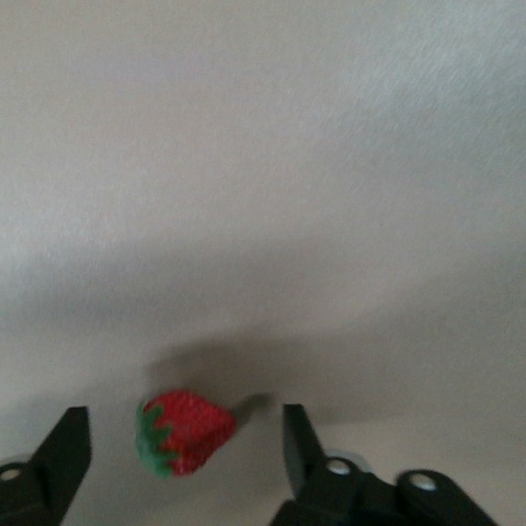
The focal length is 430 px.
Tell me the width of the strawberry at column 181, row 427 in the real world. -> 0.034m
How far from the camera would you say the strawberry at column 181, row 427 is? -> 0.164m
